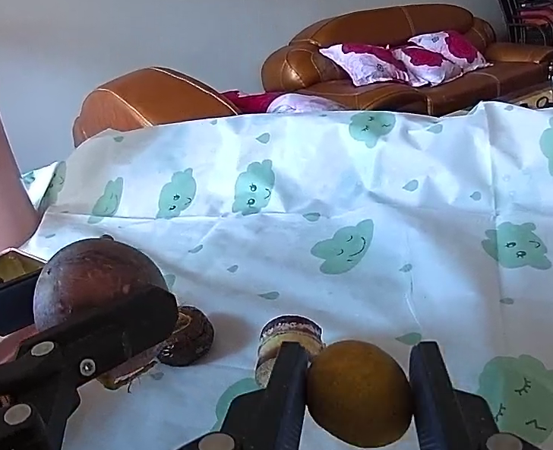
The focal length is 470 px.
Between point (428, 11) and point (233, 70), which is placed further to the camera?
point (428, 11)

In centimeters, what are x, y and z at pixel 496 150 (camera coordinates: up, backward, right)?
(6.2, -34.9, 17.9)

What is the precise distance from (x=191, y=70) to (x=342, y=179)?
2.429 meters

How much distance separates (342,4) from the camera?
299.6cm

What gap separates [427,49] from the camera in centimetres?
275.6

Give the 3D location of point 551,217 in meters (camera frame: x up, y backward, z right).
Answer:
(0.006, -0.305, 0.204)

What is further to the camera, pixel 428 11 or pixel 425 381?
pixel 428 11

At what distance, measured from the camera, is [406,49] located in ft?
8.774

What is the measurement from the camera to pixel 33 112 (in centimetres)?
220.2

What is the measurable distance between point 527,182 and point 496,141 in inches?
1.71

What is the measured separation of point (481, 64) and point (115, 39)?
2335mm

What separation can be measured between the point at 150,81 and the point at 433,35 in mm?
2183

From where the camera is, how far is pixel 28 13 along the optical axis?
6.670 ft

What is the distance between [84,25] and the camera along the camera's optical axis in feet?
7.279

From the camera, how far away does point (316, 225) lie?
382 mm

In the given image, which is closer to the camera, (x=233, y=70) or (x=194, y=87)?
(x=194, y=87)

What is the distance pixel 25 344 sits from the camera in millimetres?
112
